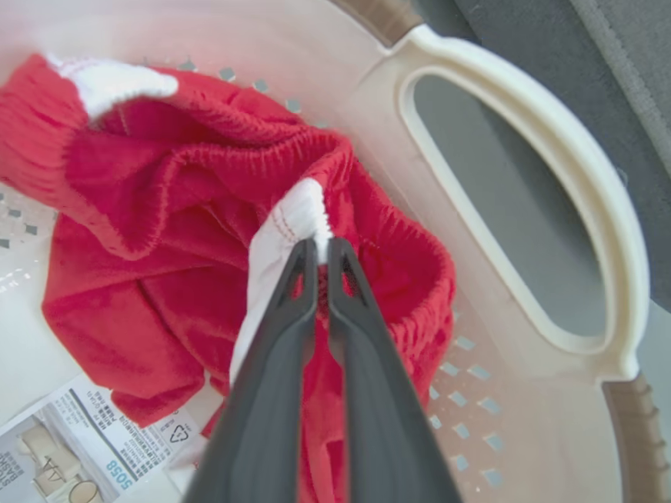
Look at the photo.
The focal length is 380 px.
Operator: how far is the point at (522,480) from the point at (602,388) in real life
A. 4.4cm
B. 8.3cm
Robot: A
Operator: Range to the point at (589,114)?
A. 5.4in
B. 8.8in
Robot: B
